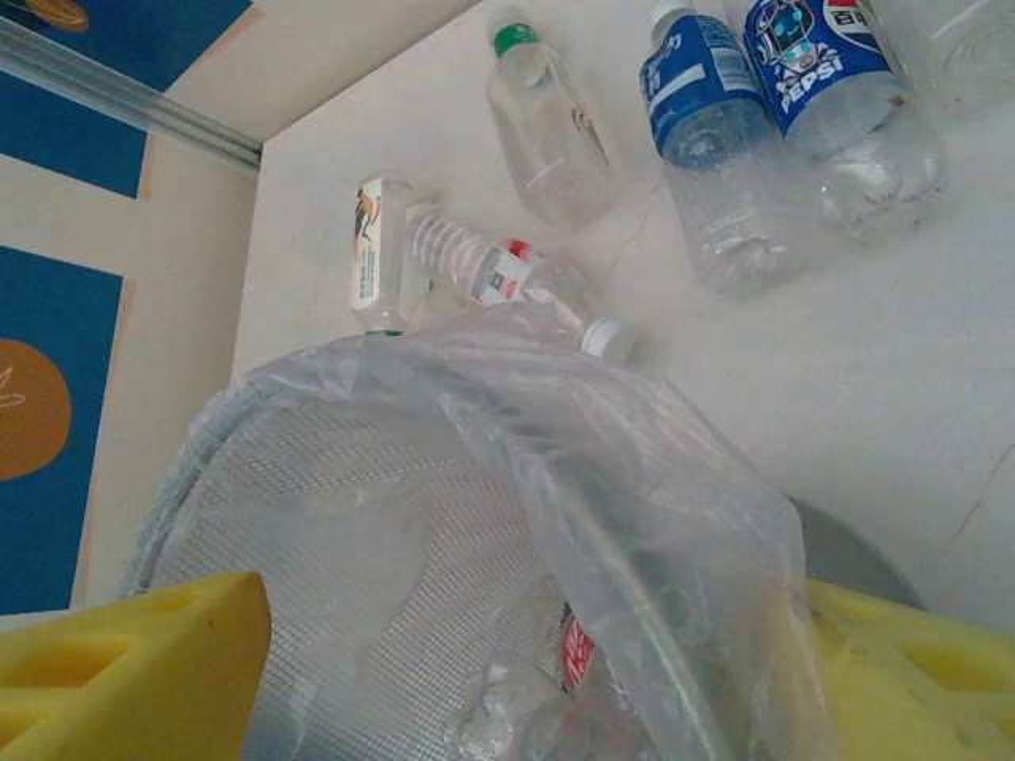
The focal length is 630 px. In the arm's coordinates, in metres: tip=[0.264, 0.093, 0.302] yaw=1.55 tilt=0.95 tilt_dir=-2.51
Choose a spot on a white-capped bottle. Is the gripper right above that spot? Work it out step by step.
White-capped bottle: at (492, 273)
Where the gripper would land: (889, 556)
Gap right in the image ≈ -0.212 m
Gap up in the image ≈ 0.190 m
Image right, in the arm's axes = (cos(yaw), sin(yaw)) = (cos(1.55), sin(1.55)) = (0.021, 1.000)
Image up, in the arm's axes = (-sin(yaw), cos(yaw)) = (-1.000, 0.021)
Move = gap right * image right + gap up * image up = -0.212 * (0.021, 1.000) + 0.190 * (-1.000, 0.021) = (-0.194, -0.208) m
Target = tip + move = (0.264, 0.093) + (-0.194, -0.208) = (0.070, -0.115) m
Length of the move = sqrt((-0.194)^2 + (-0.208)^2) = 0.284 m
Lined up (within 0.02 m)? 0.284 >= 0.02, so no
